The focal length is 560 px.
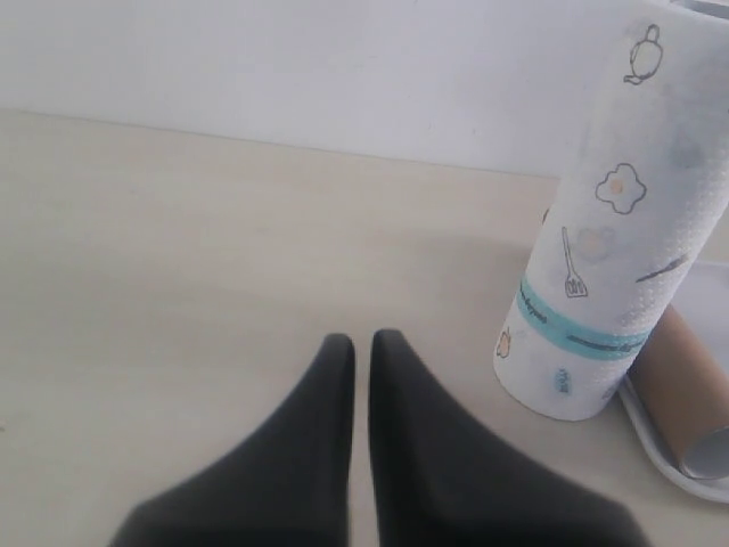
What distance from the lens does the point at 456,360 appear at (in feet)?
1.287

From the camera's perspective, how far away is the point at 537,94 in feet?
2.084

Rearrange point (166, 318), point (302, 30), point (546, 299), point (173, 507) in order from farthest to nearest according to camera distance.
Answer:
1. point (302, 30)
2. point (166, 318)
3. point (546, 299)
4. point (173, 507)

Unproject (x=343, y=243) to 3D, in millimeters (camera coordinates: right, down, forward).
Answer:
(-17, -4, 504)

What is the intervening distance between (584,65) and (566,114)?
0.184 ft

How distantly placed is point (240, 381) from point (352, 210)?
251mm

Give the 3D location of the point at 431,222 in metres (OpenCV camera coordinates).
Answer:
(0.069, -0.025, 0.559)

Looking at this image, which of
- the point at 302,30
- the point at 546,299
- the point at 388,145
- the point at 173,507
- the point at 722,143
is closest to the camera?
the point at 173,507

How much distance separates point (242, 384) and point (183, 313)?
0.081 metres

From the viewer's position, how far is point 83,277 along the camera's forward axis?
419mm

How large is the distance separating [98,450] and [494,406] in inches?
9.15

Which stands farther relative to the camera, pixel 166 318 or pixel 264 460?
pixel 166 318

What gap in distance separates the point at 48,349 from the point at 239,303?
12.4cm

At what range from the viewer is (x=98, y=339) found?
367 millimetres

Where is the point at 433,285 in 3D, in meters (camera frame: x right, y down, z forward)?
(0.059, 0.031, 0.467)

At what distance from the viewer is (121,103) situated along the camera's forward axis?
2.148 feet

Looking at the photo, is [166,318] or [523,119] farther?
[523,119]

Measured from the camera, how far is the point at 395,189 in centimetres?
61.4

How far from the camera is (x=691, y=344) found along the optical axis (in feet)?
1.196

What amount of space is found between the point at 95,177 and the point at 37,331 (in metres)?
0.227

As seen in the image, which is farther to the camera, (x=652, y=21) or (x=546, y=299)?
(x=546, y=299)

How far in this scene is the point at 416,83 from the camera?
63.3cm

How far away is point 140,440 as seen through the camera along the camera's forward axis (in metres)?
0.307
